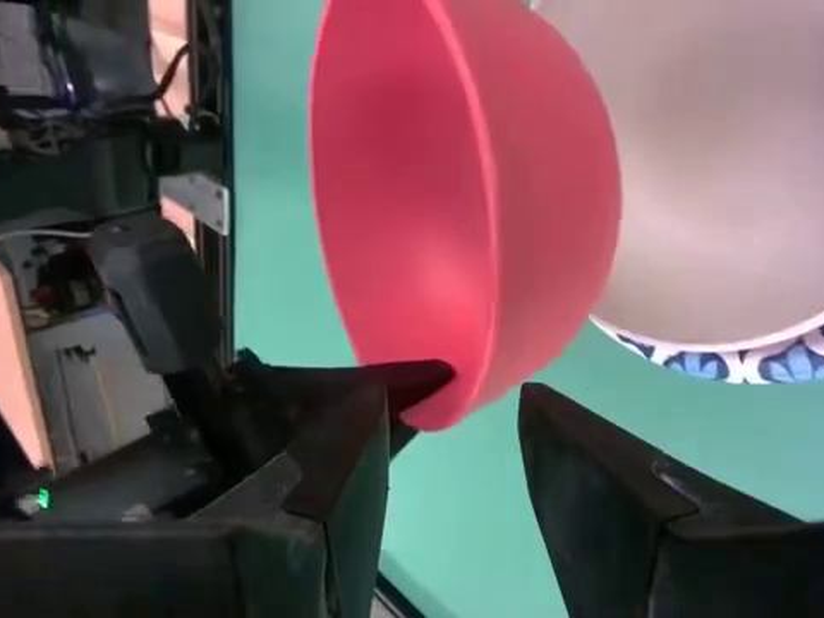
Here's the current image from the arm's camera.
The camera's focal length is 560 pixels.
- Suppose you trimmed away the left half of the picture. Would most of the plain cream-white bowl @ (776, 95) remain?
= yes
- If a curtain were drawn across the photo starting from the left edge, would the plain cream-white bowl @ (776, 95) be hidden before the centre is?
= no
